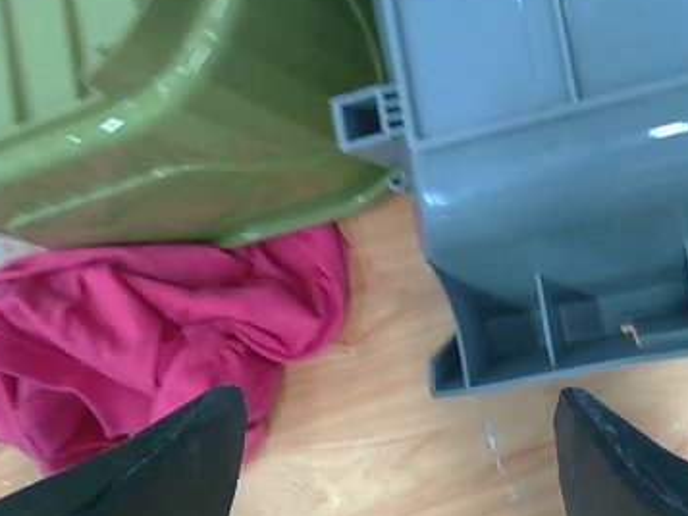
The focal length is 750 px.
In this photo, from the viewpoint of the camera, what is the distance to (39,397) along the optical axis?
41.0cm

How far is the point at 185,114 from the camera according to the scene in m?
0.29

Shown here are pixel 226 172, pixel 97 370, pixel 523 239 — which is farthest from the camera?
pixel 97 370

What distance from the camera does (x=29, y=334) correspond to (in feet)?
1.30

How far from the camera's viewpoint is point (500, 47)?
218 millimetres

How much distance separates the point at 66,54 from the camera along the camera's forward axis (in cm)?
29.6

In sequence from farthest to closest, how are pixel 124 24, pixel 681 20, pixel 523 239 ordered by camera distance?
1. pixel 124 24
2. pixel 523 239
3. pixel 681 20

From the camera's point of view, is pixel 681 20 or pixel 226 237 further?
pixel 226 237

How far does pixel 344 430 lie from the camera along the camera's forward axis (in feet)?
1.37

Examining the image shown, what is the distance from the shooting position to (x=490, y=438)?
14.78 inches

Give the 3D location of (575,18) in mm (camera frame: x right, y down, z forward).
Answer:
(65, -68, 209)

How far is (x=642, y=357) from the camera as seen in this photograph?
0.771ft

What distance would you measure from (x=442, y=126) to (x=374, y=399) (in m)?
0.22

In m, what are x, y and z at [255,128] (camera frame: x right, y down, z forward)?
(-0.034, -0.051, 0.308)

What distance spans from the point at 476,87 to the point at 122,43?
120mm

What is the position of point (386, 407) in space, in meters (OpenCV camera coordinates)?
(0.023, 0.081, 0.404)

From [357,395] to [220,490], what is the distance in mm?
283

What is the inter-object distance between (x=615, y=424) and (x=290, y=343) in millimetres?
296

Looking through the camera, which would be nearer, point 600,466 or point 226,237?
point 600,466

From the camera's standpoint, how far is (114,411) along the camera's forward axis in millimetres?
401

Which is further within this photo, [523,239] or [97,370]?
[97,370]

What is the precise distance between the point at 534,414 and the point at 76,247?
251mm
